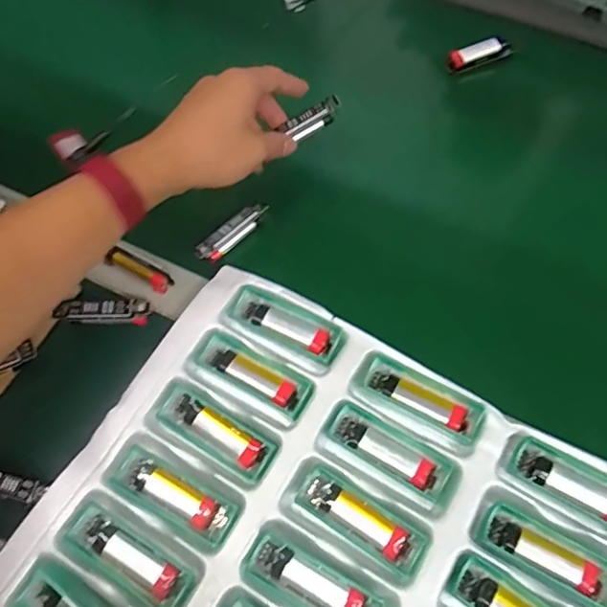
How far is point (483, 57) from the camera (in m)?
0.54
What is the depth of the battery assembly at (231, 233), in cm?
46.3
